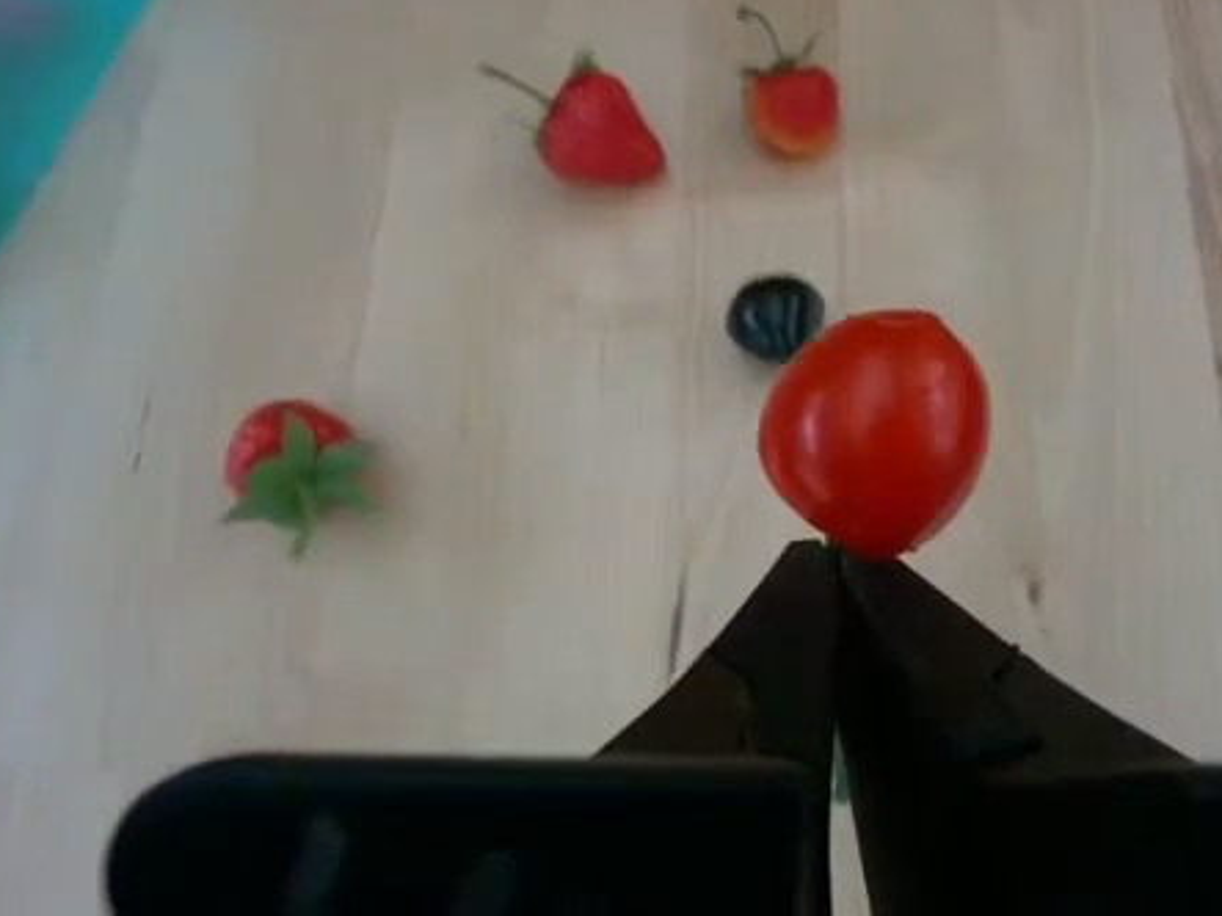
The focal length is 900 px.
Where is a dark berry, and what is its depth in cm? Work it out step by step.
Location: (773, 313)
Opposite edges: (742, 347), (806, 283)
Size in the image = √((806 − 742)² + (347 − 283)²) = 91 px
Physical size ≈ 2.4 cm
Distance from the camera = focal length × physical size / size in the image = 900 × 2.4 / 91 = 23.7 cm
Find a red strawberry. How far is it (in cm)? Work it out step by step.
Location: (599, 147)
Opposite edges: (535, 144), (622, 85)
Size in the image = √((622 − 535)² + (144 − 85)²) = 105 px
Physical size ≈ 3.0 cm
Distance from the camera = focal length × physical size / size in the image = 900 × 3.0 / 105 = 25.7 cm
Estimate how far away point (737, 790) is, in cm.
3.4
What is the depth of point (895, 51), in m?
0.275
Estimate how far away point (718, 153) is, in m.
0.271
